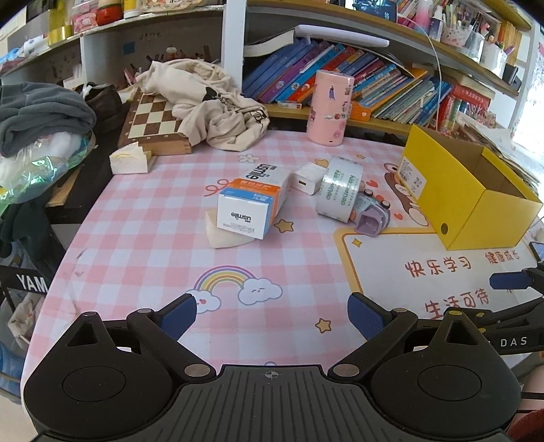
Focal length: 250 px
When the surface at (206, 106) and the surface at (383, 259) are compared by camera distance, the farther is the surface at (206, 106).
The distance separating the surface at (323, 188) and the surface at (206, 106) is roughly 286 millimetres.
The surface at (124, 161) sits 382 millimetres from the camera.
From the lens, the surface at (443, 150) is about 323 millimetres away.
The surface at (435, 281) appears at a camera distance of 284 millimetres.
From the viewpoint of this photo, the surface at (64, 159) is 288 millimetres away.
The surface at (323, 188) sits 303 millimetres from the camera.
From the surface at (64, 159) to the surface at (443, 150) it is 602 millimetres.
